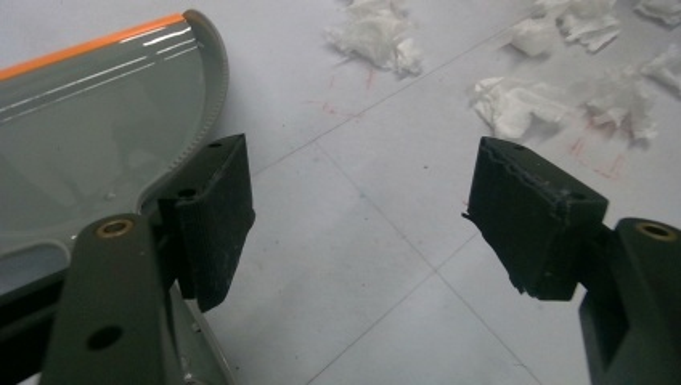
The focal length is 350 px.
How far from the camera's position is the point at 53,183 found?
0.171 metres

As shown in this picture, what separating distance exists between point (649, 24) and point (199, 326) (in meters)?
0.366

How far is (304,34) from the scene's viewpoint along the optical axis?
0.781 feet

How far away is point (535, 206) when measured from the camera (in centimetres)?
8.2

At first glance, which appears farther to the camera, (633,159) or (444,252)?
(633,159)

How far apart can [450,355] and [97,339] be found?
0.131m

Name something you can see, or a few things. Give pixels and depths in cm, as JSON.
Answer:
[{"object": "dustpan", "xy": [89, 127], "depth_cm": 18.8}]

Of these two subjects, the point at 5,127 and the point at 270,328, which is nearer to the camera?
the point at 270,328

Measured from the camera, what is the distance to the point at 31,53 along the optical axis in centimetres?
21.2

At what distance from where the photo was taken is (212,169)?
0.285 ft

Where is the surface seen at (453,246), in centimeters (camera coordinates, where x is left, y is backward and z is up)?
(-5.4, -16.8, -2.6)

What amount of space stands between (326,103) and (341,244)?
0.090 m

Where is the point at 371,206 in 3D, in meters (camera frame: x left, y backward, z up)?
(-0.016, -0.176, -0.007)

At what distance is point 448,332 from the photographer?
0.485ft

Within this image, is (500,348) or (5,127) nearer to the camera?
(500,348)

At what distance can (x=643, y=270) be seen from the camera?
0.202 feet

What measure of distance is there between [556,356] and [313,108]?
171mm

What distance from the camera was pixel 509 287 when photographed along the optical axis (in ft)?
0.522
